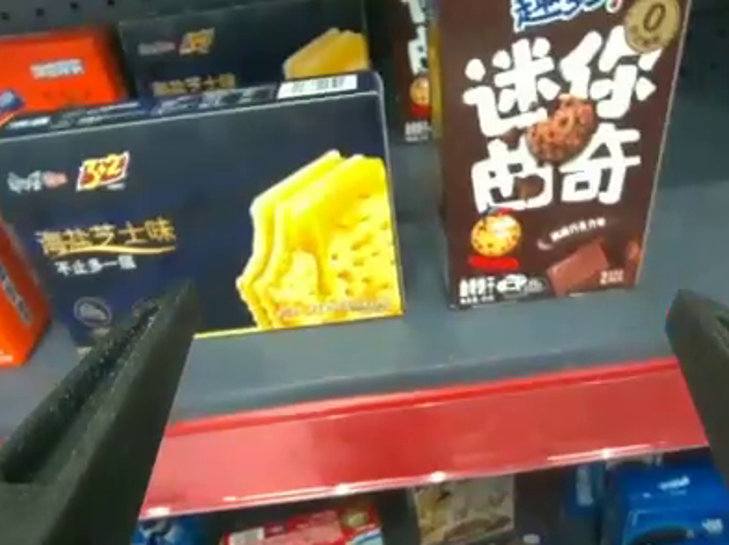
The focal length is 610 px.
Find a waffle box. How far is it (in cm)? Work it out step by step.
Pixel: (217, 188)
Edges: (19, 238), (389, 192)
Apparent size = sqrt((389 - 19)**2 + (238 - 192)**2) = 373 px
Actual size ~ 16.0 cm
Depth = focal length * actual size / apparent size = 610 * 16.0 / 373 = 26.2 cm
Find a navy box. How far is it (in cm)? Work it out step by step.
Pixel: (212, 47)
Edges: (127, 57), (365, 29)
Apparent size = sqrt((365 - 127)**2 + (57 - 29)**2) = 240 px
Actual size ~ 16.0 cm
Depth = focal length * actual size / apparent size = 610 * 16.0 / 240 = 40.7 cm
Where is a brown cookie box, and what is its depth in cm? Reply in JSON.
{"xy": [555, 71], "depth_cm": 22.4}
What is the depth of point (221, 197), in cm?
24.8
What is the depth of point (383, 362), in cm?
27.1
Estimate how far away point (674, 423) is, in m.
0.27
